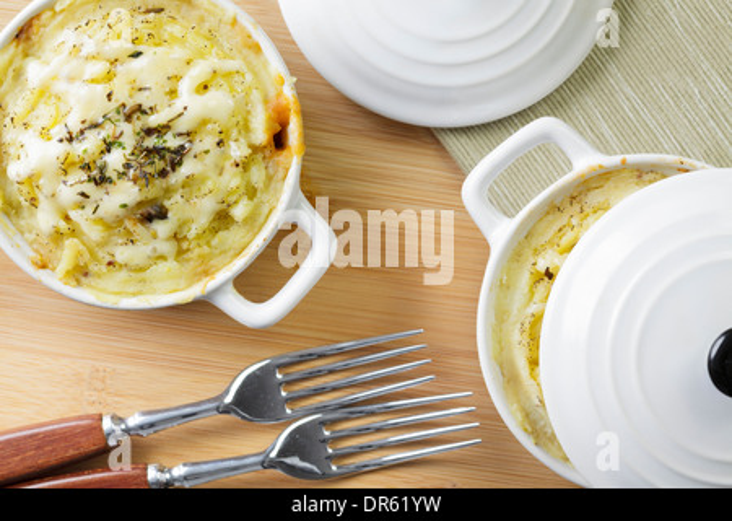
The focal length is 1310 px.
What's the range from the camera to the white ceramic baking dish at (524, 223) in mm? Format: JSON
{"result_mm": 418}
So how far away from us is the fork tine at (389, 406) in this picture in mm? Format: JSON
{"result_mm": 448}
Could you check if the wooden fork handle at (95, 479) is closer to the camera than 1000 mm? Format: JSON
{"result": true}
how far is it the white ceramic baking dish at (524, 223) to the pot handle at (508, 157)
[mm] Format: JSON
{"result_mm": 24}
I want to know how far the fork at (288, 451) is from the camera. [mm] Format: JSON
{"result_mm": 440}
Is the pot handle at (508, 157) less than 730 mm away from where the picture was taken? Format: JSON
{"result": true}
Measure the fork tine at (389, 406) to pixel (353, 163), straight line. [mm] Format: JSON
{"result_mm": 84}
